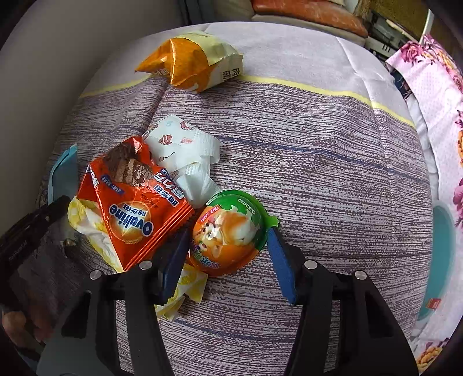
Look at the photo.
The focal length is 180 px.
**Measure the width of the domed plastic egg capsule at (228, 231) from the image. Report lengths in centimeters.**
4.9 cm.

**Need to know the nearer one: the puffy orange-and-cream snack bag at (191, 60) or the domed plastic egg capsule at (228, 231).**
The domed plastic egg capsule.

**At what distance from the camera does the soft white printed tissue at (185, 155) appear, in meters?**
0.145 m.

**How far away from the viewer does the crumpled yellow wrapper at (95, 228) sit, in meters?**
0.109 m.

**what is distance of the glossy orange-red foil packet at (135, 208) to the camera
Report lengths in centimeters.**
10.7 cm.

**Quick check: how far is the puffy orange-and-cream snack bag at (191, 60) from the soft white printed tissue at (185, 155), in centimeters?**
8.9 cm.

